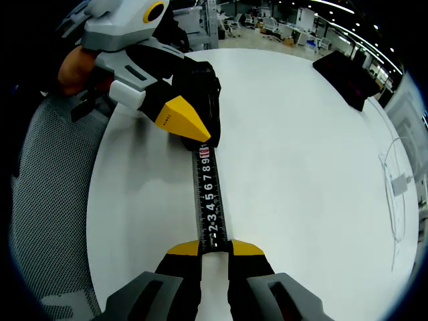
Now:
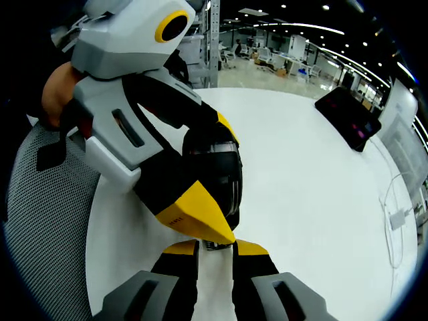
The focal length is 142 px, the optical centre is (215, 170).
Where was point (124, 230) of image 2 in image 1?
[124, 162]
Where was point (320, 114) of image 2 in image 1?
[319, 73]
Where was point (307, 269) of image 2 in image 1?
[297, 202]
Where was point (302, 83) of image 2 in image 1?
[311, 54]
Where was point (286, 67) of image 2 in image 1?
[294, 38]
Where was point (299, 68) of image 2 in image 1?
[308, 39]
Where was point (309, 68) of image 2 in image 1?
[318, 40]
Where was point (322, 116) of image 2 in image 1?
[320, 76]
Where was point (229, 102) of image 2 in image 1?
[224, 59]
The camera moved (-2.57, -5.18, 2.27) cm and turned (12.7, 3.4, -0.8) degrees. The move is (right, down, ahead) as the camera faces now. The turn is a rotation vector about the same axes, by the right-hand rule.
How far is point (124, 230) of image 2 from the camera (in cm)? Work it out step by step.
Same point in image 1: (124, 162)
Lens distortion: too large to triangulate
Depth: about 14.1 cm
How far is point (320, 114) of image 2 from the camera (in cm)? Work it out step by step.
Same point in image 1: (319, 73)
Lens distortion: too large to triangulate
Depth: about 33.1 cm
